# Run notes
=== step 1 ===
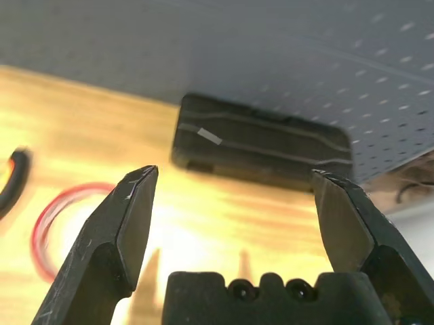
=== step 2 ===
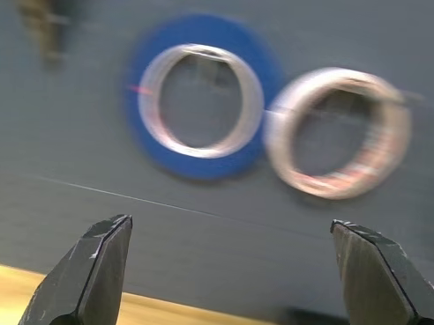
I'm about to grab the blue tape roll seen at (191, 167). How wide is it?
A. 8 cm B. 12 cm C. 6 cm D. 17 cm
A.

